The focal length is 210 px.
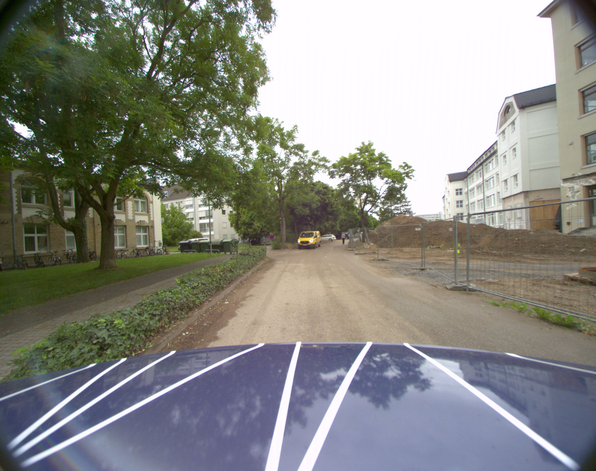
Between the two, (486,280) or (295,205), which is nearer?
(486,280)

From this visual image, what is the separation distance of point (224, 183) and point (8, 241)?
20.4 meters

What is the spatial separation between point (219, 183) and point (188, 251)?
1897 centimetres

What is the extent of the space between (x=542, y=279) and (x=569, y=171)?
67.8 ft

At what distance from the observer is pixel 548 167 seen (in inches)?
1062

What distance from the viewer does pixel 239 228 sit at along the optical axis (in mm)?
38767

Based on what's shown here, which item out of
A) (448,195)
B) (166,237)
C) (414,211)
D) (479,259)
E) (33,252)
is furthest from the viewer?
(414,211)

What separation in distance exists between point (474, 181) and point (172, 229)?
250 ft

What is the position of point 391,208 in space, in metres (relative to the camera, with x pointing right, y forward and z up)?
(34.31, 78.12, 10.87)

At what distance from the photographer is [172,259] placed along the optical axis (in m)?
14.9

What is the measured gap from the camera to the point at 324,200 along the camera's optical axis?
3330cm

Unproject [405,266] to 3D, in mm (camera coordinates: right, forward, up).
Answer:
(5317, 10507, -1444)

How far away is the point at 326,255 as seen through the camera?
1715 centimetres

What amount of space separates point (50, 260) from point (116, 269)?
478 inches

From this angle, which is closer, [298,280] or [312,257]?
[298,280]

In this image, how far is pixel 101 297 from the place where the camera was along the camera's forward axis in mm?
5883

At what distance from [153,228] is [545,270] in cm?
2977

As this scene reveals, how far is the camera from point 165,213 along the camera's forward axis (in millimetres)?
39543

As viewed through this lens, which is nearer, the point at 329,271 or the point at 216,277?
the point at 216,277

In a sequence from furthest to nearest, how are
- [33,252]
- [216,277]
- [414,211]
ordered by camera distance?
1. [414,211]
2. [33,252]
3. [216,277]

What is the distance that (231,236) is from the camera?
53593mm

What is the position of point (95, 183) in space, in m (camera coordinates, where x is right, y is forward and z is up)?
(-3.72, 3.84, 1.00)

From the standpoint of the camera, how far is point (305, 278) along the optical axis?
827 cm
